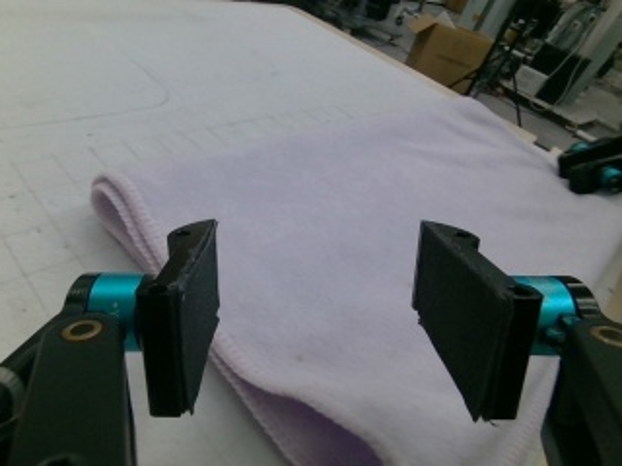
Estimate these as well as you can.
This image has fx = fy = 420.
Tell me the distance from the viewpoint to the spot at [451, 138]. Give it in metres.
Approximately 0.379 m.
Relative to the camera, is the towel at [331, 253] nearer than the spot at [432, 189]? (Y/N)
Y
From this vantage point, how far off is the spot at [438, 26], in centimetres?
Roughly 258.7 cm.
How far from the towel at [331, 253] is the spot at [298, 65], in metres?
Best guess: 0.276 m.
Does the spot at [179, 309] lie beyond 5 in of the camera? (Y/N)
N
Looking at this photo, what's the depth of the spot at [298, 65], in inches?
16.6 in from the camera.
